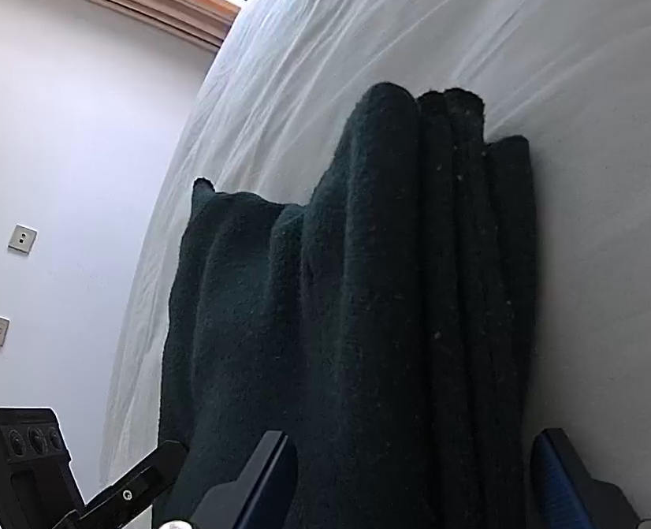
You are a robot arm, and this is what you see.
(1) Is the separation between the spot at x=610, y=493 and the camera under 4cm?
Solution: No.
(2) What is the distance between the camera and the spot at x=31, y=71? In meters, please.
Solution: 1.830m.
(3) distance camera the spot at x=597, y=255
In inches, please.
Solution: 5.0in.
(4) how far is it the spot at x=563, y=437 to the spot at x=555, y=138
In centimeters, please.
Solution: 11.0cm.
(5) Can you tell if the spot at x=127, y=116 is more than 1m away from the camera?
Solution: Yes.
